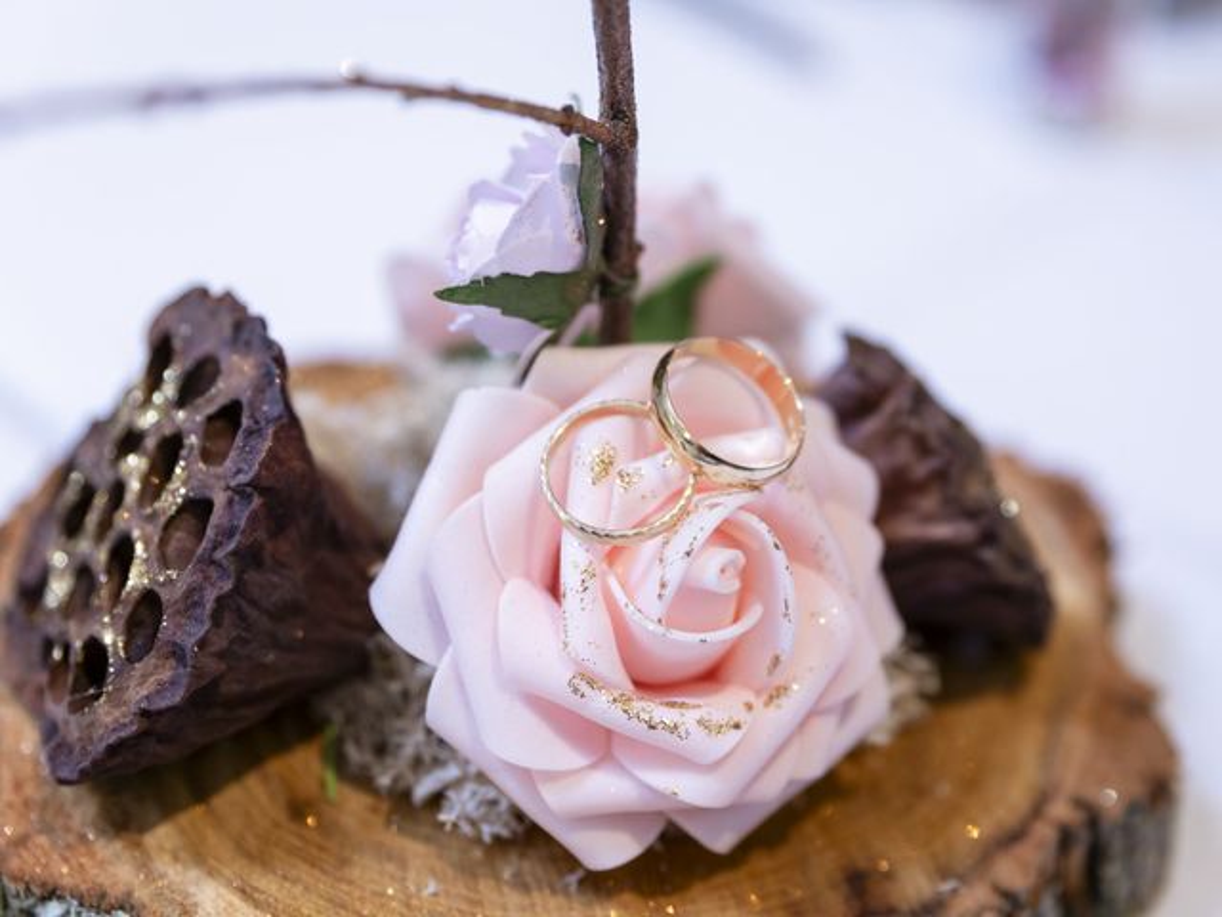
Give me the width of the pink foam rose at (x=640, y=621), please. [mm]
From the image, the width of the pink foam rose at (x=640, y=621) is estimated at 68mm.

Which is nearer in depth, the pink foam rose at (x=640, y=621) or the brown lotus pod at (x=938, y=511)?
Of the brown lotus pod at (x=938, y=511) and the pink foam rose at (x=640, y=621), the one nearer the lens is the pink foam rose.

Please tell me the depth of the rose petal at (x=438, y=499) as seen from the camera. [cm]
The camera is separated from the rose petal at (x=438, y=499) by 30.2cm.

